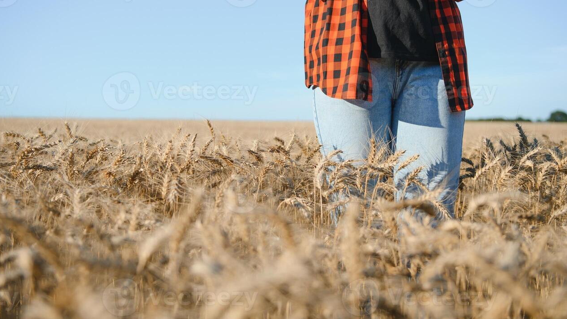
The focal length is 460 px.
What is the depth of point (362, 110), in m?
1.163
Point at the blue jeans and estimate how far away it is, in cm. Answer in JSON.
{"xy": [399, 126], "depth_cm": 118.4}
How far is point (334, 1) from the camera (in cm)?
123.4
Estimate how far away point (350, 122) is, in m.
1.173
